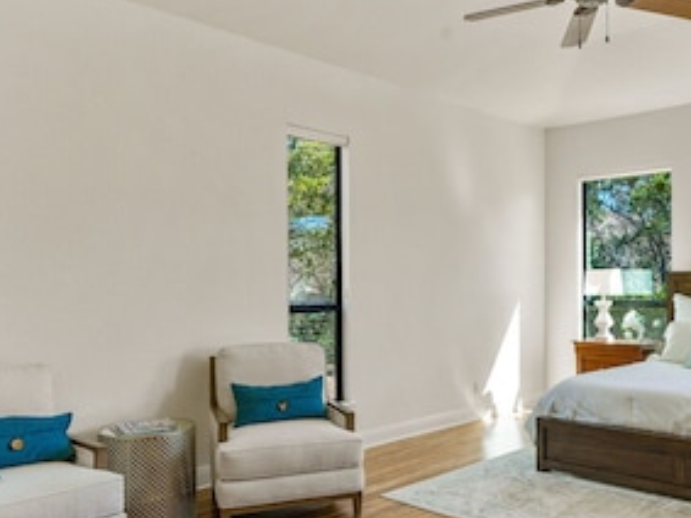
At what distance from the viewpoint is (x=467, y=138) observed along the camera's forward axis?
6303 mm

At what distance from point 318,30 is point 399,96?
1.23 metres

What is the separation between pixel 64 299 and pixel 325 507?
1.81 m

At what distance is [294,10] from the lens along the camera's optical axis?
14.4 ft

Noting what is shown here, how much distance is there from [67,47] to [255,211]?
142 cm

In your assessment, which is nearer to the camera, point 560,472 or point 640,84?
point 560,472

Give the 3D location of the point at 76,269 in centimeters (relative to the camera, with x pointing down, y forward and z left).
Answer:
(7, 412, 141)

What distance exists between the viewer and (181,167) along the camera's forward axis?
14.8 ft

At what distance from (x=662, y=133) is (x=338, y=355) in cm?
349

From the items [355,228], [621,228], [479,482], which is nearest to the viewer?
[479,482]

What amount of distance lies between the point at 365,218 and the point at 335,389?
1282mm

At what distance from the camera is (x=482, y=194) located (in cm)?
643

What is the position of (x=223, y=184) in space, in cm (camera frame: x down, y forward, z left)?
(-46, 471, 74)

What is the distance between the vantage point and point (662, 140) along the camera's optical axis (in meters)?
6.13

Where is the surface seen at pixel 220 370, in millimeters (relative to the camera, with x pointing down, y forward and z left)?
(652, 4324, 700)

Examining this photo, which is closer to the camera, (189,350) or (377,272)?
(189,350)

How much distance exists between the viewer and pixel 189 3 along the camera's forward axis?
4.34m

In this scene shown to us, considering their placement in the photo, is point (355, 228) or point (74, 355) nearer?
point (74, 355)

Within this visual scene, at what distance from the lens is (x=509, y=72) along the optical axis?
549 centimetres

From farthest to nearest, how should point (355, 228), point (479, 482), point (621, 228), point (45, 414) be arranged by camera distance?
point (621, 228) > point (355, 228) > point (479, 482) > point (45, 414)

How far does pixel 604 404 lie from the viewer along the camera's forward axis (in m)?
4.18

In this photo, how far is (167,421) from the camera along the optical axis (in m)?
4.21

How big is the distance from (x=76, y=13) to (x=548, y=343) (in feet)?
16.5
